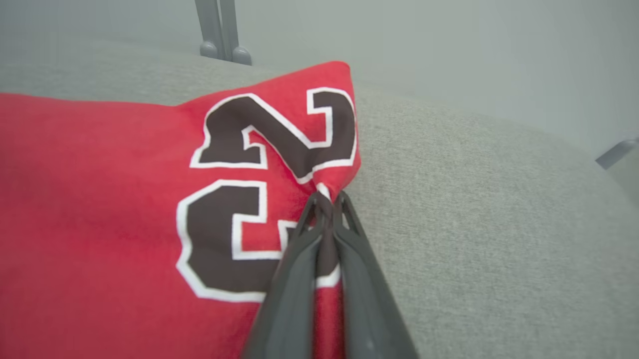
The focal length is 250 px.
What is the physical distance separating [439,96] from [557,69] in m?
0.22

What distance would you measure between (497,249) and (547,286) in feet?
0.11

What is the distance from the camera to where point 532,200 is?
186 mm

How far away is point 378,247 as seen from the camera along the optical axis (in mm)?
137

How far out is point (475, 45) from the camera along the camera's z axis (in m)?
0.46

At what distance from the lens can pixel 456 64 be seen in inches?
19.13

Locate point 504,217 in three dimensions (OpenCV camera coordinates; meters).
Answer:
(0.129, 0.027, 0.169)

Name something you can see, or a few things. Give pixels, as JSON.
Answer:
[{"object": "folded shirt", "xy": [100, 199]}]

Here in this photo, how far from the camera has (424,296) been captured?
0.410 ft

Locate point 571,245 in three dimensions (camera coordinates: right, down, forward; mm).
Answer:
(176, 47, 165)

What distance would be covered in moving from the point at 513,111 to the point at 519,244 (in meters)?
0.53

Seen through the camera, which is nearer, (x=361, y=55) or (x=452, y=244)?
(x=452, y=244)

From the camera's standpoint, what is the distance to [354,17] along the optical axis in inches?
17.64

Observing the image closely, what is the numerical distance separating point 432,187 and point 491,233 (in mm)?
46

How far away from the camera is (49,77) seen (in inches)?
7.26

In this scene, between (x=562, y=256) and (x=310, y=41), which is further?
(x=310, y=41)

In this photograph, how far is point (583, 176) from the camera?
22.5cm

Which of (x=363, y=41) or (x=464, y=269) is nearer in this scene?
(x=464, y=269)
